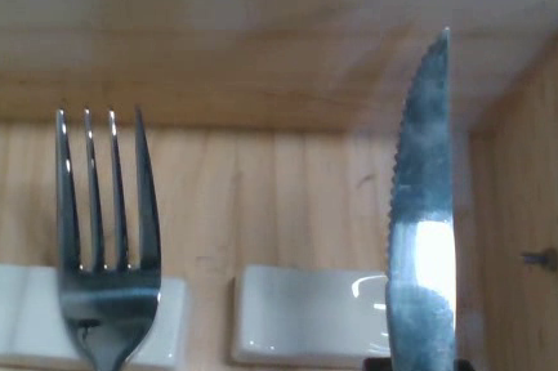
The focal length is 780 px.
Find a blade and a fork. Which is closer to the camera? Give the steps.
Blade: pixel (422, 228), depth: about 16.7 cm
Fork: pixel (110, 303), depth: about 24.9 cm
Compare the depths: 16.7 < 24.9
Closer to the camera: blade
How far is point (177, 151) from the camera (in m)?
0.29
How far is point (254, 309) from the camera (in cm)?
26.0
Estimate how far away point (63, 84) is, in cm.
26.8
